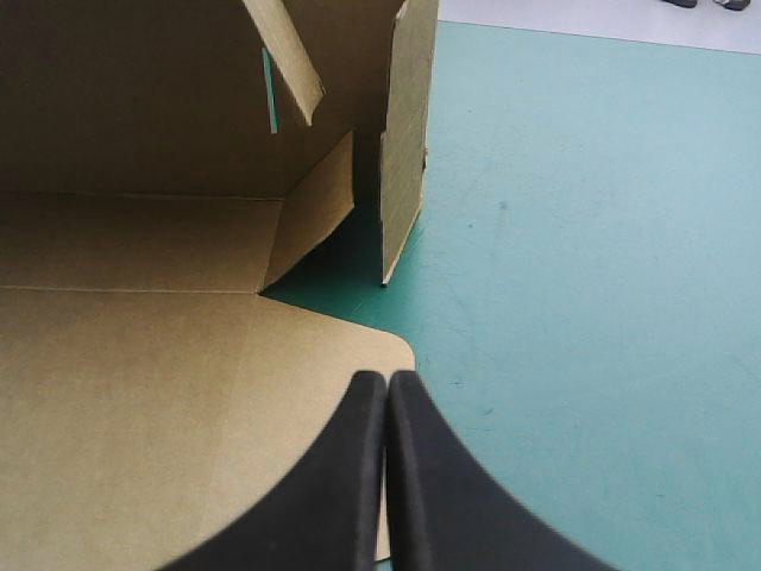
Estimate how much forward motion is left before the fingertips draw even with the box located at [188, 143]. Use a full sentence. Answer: Depth-wise, along the approach, the box located at [188, 143] lies in front of the fingers by 279 mm.
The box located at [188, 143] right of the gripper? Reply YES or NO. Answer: NO.
